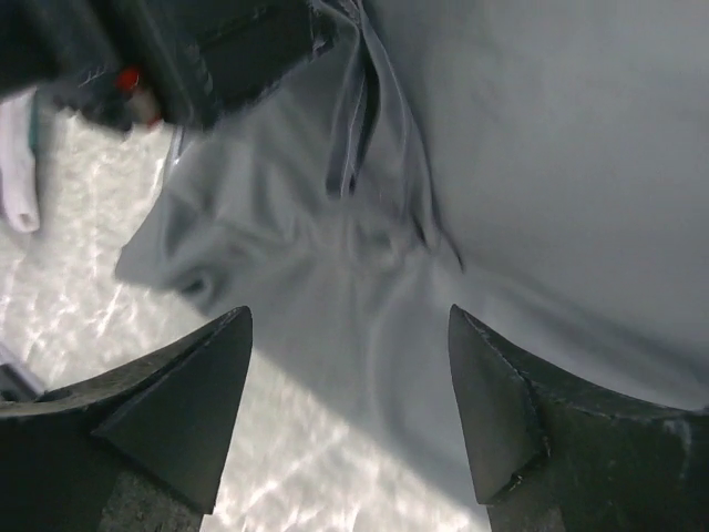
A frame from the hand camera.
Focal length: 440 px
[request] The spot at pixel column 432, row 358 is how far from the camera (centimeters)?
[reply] approximately 22.5 cm
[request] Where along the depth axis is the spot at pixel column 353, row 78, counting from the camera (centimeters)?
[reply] approximately 22.1 cm
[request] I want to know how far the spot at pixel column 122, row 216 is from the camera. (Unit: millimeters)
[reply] approximately 339 mm
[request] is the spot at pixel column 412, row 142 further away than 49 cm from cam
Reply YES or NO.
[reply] NO
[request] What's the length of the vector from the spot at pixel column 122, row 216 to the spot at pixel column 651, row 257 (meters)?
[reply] approximately 0.348 m
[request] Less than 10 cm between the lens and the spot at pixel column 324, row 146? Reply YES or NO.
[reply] NO
